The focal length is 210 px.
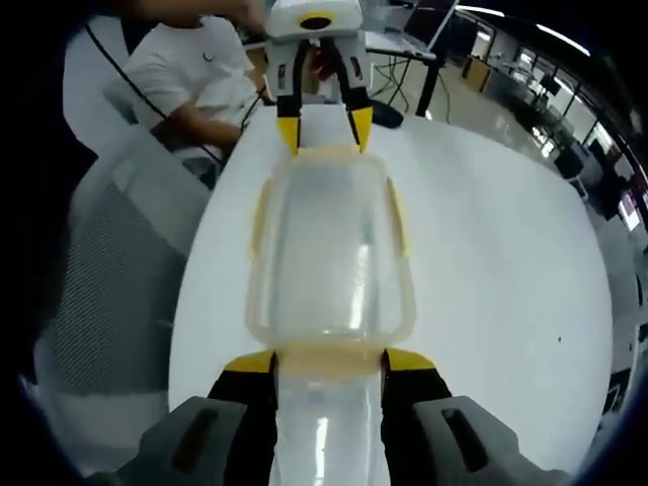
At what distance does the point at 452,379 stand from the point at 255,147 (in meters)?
0.438

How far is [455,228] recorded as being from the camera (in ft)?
0.847

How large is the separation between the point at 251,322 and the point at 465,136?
556 millimetres

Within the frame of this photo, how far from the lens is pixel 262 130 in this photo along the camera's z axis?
34.9cm

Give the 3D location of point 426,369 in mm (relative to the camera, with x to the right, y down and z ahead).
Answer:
(46, 55, 81)

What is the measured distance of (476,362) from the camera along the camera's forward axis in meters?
0.180

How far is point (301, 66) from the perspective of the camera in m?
0.148

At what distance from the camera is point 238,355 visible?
0.188 meters

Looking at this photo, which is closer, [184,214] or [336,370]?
[336,370]

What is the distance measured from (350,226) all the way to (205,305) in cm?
18.4

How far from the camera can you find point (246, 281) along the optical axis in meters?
0.223

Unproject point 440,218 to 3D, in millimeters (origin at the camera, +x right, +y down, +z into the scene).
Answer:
(157, -44, 264)

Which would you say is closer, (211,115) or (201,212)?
(201,212)

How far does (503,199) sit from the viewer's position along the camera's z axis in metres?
0.291

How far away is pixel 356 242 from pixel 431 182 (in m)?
0.189

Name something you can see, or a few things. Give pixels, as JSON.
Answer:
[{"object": "side latches", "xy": [260, 215]}]

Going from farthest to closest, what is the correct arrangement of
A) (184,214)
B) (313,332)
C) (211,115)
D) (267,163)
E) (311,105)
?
(211,115) > (311,105) > (267,163) > (184,214) > (313,332)

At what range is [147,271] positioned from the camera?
194 mm
